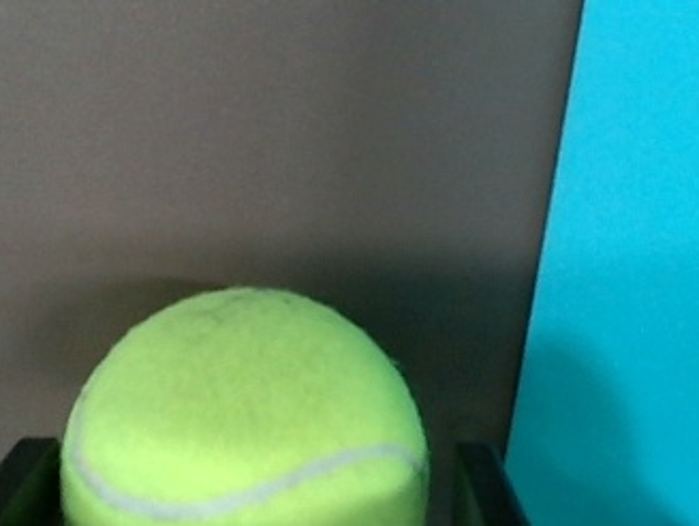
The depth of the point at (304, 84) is 17.3 centimetres.
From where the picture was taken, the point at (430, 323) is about 19.5 centimetres away.
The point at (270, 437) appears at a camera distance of 12.5 centimetres.
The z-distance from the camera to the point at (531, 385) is 19.1 centimetres.
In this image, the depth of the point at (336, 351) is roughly 13.8 centimetres.
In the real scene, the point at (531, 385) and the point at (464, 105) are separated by 6.5 centimetres, point to point.
